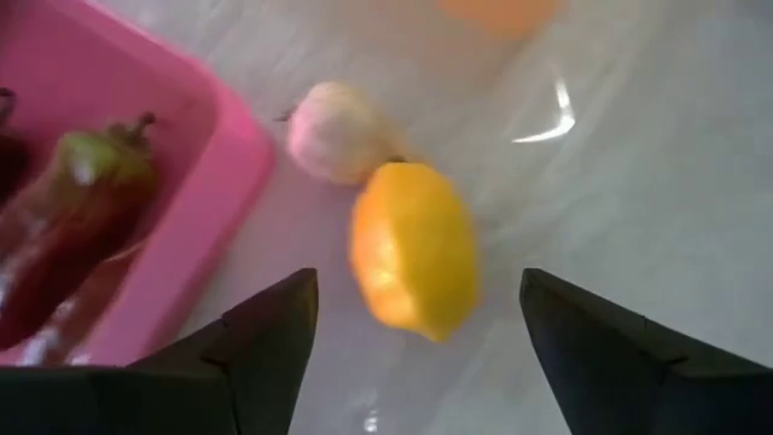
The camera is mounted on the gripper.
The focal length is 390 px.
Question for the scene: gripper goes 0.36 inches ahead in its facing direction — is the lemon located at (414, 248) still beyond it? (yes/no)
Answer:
yes
